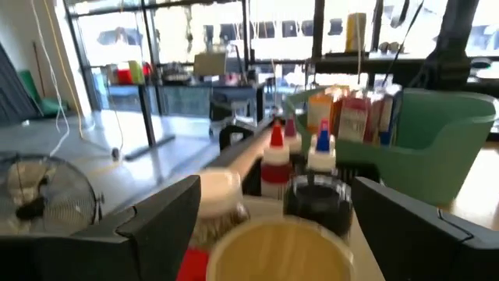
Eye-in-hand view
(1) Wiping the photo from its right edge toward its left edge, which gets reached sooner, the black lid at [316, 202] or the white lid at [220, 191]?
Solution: The black lid
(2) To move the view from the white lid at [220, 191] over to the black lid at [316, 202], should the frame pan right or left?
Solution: Right
